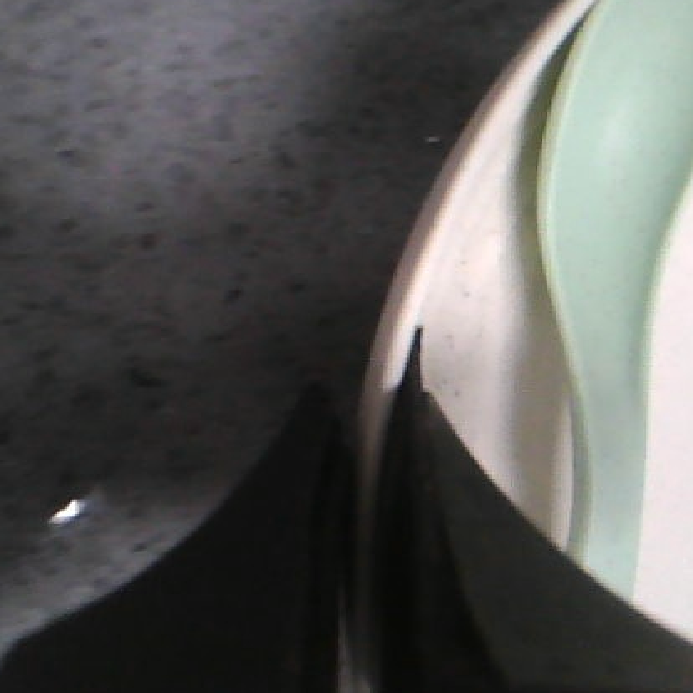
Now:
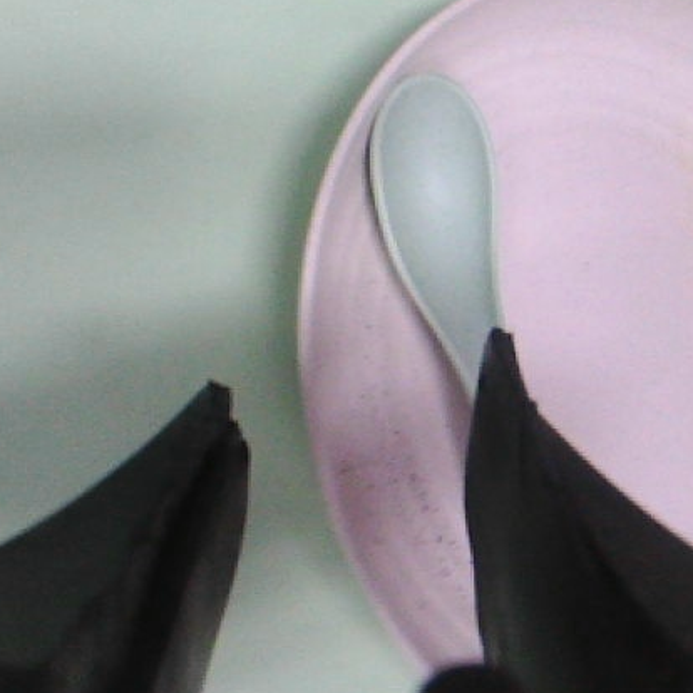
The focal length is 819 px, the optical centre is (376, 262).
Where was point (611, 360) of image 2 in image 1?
out of view
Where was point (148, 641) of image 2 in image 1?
on the gripper
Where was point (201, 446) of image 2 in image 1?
on the gripper
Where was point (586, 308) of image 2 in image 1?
out of view
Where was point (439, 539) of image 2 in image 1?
out of view
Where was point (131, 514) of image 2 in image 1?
on the gripper
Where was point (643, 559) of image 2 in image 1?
on the gripper
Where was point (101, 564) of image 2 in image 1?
on the gripper
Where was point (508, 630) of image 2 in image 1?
on the gripper
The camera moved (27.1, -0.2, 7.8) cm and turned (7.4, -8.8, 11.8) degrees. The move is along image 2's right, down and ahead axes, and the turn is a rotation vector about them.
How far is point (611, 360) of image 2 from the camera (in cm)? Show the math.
Match in image 1: out of view, so can't triangulate
Estimated depth ≈ 23.7 cm
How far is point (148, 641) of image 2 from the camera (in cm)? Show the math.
Match in image 1: it moves with the camera, so can't triangulate
Estimated depth ≈ 7.9 cm
